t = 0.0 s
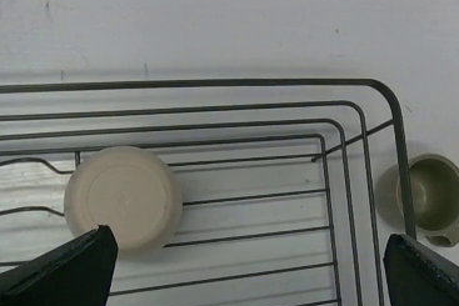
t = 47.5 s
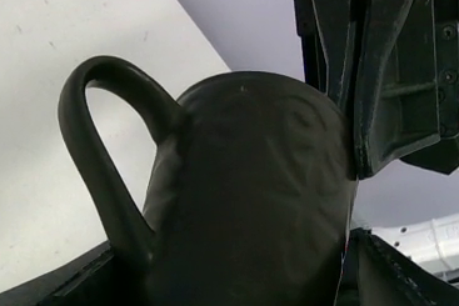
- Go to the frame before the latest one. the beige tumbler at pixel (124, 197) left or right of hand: Left.
